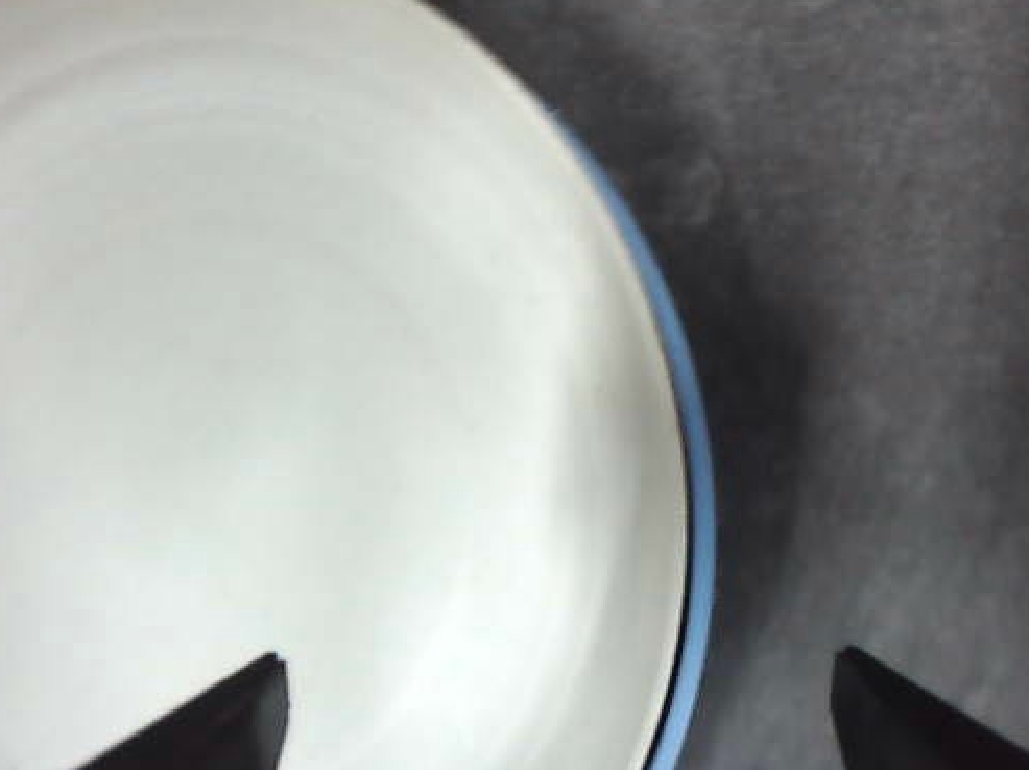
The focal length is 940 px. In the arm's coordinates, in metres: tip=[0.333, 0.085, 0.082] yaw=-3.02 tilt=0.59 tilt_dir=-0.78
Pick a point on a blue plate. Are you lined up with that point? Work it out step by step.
Blue plate: at (691, 478)
Where the gripper would land: (645, 650)
Gap right in the picture ≈ 0.009 m
Gap up in the picture ≈ 0.028 m
Picture right, in the arm's axes = (cos(yaw), sin(yaw)) = (cos(-3.02), sin(-3.02)) = (-0.993, -0.121)
Picture up, in the arm's axes = (-sin(yaw), cos(yaw)) = (0.121, -0.993)
Move = gap right × picture right + gap up × picture up = 0.009 × (-0.993, -0.121) + 0.028 × (0.121, -0.993) = (-0.006, -0.029) m
Target = tip + move = (0.333, 0.085) + (-0.006, -0.029) = (0.327, 0.056) m
Length of the move = √((-0.006)² + (-0.029)²) = 0.030 m
Lined up (within 0.02 m)? 0.030 ≥ 0.02, so no
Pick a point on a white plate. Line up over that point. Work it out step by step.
White plate: at (249, 439)
Where the gripper would land: (645, 650)
Gap right in the picture ≈ -0.091 m
Gap up in the picture ≈ 0.038 m
Picture right, in the arm's axes = (cos(yaw), sin(yaw)) = (cos(-3.02), sin(-3.02)) = (-0.993, -0.121)
Picture up, in the arm's axes = (-sin(yaw), cos(yaw)) = (0.121, -0.993)
Move = gap right × picture right + gap up × picture up = -0.091 × (-0.993, -0.121) + 0.038 × (0.121, -0.993) = (0.095, -0.027) m
Target = tip + move = (0.333, 0.085) + (0.095, -0.027) = (0.428, 0.058) m
Length of the move = √(0.095² + (-0.027)²) = 0.099 m
Lined up before the move (within 0.02 m)? 0.099 ≥ 0.02, so no
